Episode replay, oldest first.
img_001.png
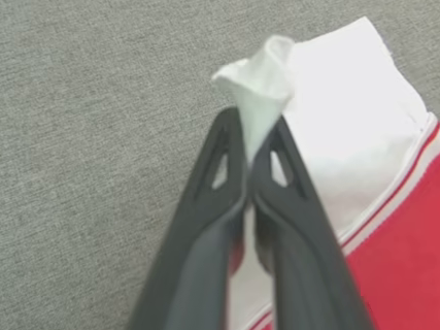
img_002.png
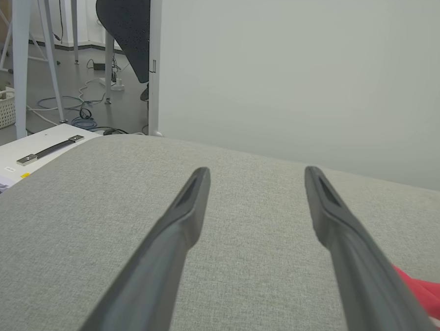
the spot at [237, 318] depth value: 215 mm
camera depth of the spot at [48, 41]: 1118 mm
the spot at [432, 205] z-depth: 406 mm
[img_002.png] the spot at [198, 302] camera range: 224 mm
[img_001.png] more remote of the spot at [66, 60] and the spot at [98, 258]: The spot at [66, 60]
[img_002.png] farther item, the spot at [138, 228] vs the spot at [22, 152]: The spot at [22, 152]
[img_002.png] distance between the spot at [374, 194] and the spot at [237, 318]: 337 mm
